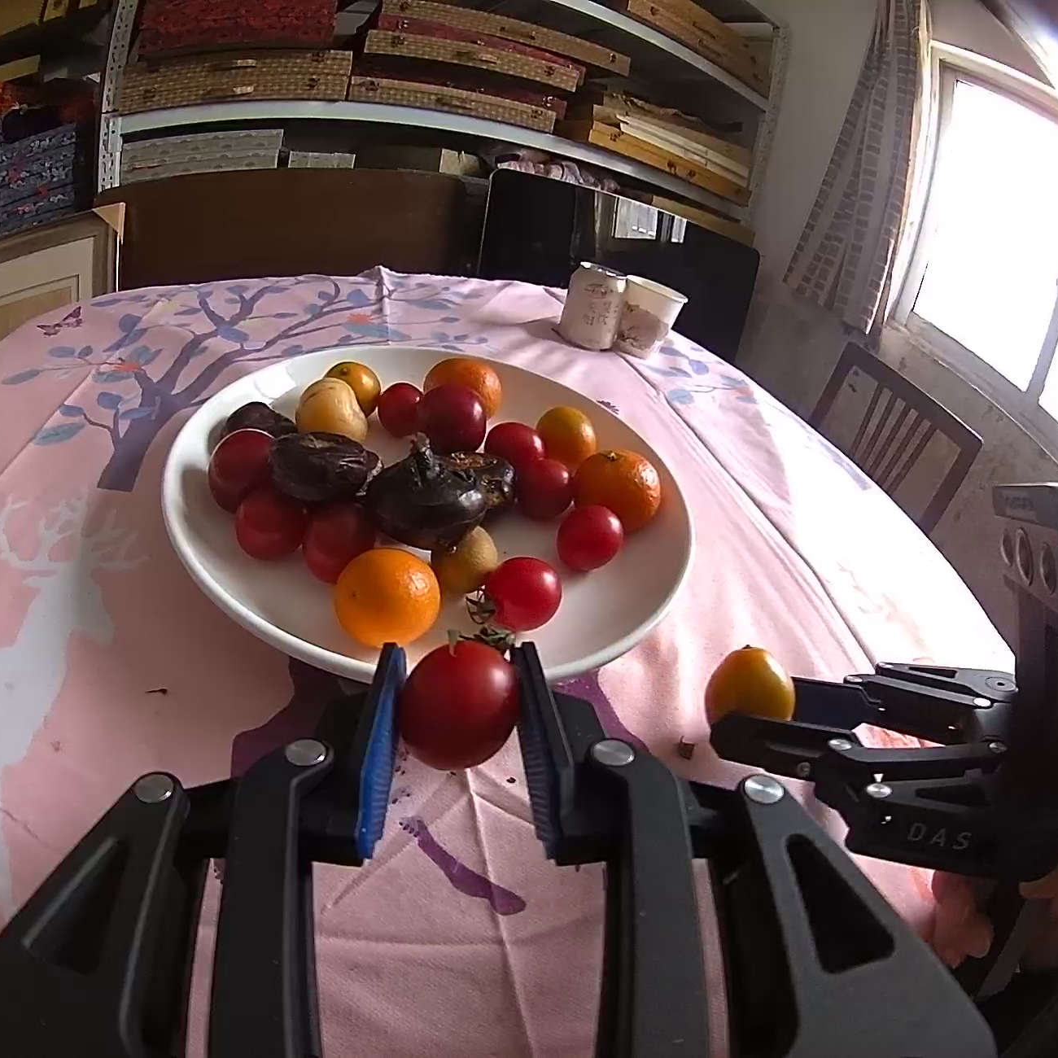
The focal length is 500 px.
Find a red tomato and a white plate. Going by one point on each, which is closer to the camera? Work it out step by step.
Red tomato: at (456, 706), depth ~ 10.0 cm
White plate: at (615, 604), depth ~ 20.6 cm
Compare the depths: 10.0 < 20.6
Closer to the camera: red tomato
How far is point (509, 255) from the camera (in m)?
1.080
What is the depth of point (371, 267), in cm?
107.4
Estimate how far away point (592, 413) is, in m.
0.306
